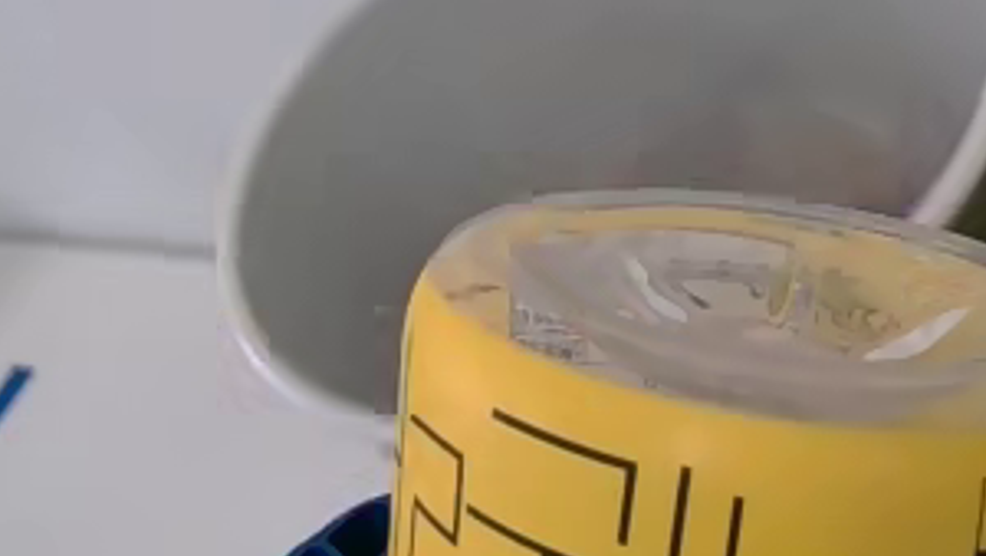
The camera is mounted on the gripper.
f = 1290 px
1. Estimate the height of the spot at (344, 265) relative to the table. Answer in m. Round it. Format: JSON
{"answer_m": 0.16}
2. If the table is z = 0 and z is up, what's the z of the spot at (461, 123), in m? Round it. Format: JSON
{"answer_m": 0.16}
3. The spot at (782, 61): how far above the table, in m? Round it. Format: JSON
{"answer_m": 0.15}
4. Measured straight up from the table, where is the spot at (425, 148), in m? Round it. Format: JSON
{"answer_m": 0.16}
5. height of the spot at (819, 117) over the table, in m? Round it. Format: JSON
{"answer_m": 0.13}
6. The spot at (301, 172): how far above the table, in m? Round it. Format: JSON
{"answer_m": 0.19}
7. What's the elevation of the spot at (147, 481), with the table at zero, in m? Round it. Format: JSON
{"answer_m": 0.00}
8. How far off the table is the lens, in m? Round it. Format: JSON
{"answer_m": 0.43}
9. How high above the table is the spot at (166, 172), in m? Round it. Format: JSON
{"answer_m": 0.09}
